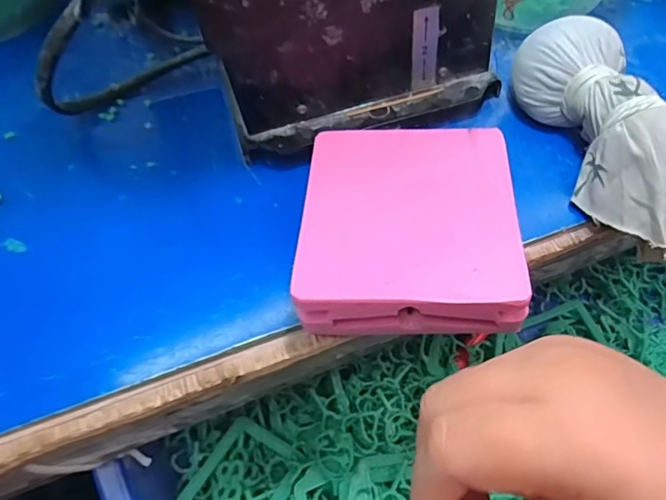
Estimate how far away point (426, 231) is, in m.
0.247
